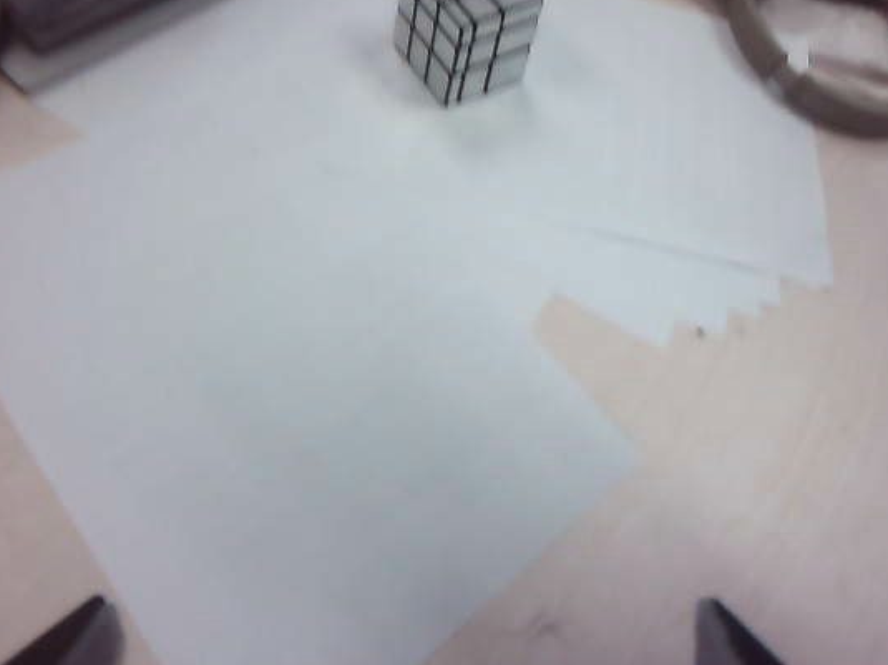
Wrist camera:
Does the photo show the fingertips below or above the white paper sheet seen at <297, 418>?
below
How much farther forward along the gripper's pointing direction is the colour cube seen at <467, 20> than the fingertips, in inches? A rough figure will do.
~14 inches
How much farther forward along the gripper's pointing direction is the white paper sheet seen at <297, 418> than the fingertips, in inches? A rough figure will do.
~8 inches
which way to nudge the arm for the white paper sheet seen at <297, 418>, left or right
left
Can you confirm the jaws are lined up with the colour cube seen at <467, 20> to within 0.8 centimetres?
no
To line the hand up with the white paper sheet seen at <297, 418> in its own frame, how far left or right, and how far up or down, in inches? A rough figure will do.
left by 3 inches, down by 5 inches
